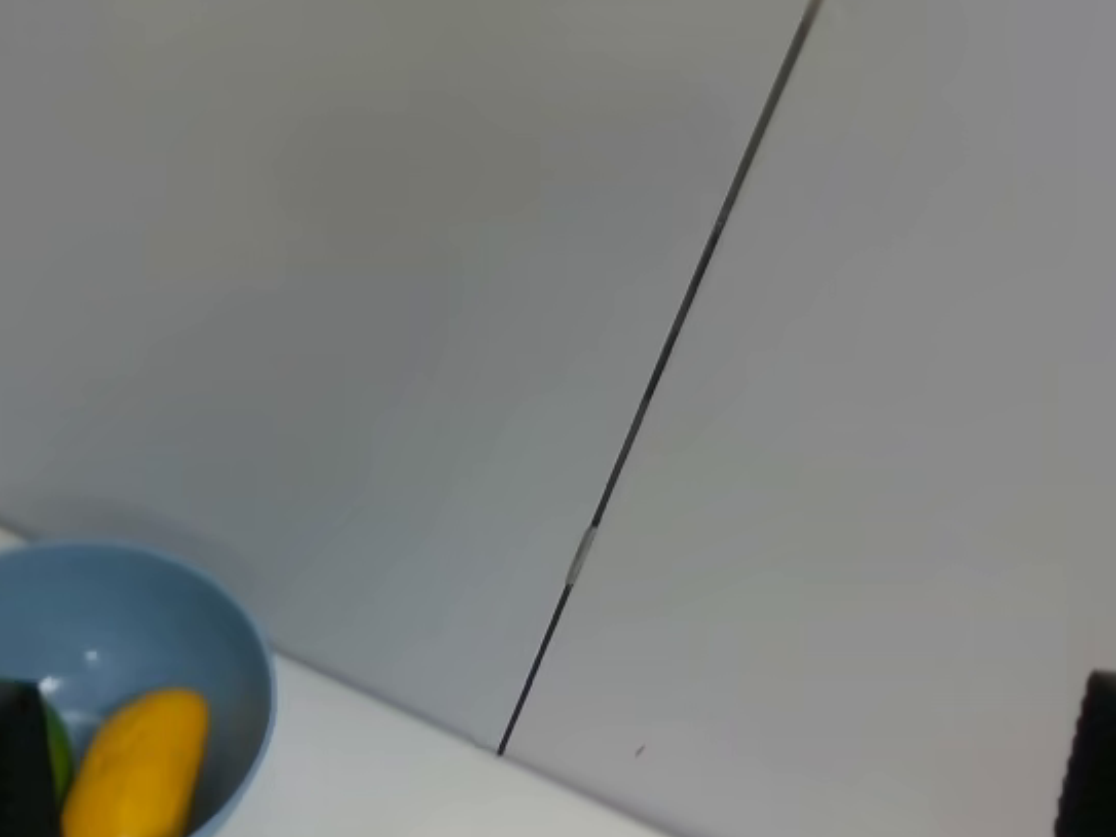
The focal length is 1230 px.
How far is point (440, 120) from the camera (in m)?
0.480
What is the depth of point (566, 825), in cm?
74.8
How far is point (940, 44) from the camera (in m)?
0.404
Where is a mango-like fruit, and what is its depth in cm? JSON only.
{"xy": [136, 784], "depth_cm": 61.0}
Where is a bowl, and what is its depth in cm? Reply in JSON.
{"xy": [91, 613], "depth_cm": 69.1}
